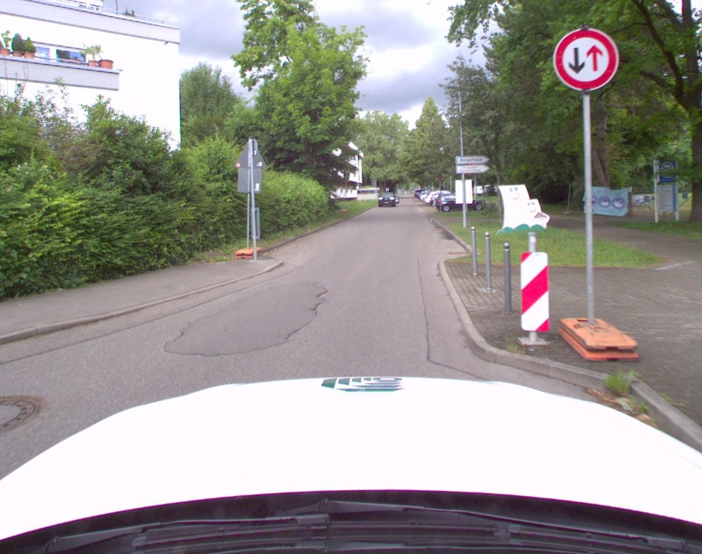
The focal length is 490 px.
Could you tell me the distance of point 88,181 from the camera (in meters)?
9.12

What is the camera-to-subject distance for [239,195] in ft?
45.6

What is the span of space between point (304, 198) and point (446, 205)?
2134 centimetres

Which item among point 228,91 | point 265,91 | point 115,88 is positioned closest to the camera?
point 115,88

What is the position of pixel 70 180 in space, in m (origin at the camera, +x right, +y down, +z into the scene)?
(-5.09, -1.73, 8.81)

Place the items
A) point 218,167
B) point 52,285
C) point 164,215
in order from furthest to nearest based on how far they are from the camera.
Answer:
point 218,167
point 164,215
point 52,285

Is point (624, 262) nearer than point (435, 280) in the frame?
No

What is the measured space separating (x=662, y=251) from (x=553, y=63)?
11204 millimetres

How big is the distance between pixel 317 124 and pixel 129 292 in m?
20.5

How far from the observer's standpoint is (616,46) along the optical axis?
4.35 metres

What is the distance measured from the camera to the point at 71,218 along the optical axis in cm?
843

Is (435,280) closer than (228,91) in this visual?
Yes

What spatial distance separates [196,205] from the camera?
11775mm

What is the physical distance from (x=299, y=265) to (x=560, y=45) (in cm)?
807

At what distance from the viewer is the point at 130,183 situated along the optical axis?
31.4 feet

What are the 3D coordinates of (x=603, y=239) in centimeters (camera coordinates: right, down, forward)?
(828, -126, 1621)

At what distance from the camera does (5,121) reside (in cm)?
887

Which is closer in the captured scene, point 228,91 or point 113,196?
point 113,196

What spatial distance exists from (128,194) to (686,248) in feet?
47.8

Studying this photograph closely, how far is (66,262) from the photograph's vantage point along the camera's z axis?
28.0 ft

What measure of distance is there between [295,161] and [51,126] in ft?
64.3

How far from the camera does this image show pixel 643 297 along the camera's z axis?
7.23 m

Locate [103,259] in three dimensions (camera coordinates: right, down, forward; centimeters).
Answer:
(-453, -36, 912)
